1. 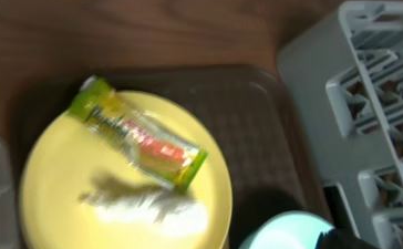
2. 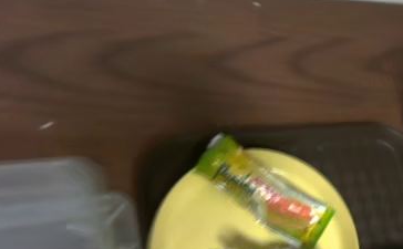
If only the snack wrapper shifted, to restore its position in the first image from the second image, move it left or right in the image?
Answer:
left
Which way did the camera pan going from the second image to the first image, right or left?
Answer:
right
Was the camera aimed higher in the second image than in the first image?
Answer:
yes
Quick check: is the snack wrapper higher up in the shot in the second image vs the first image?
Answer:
no
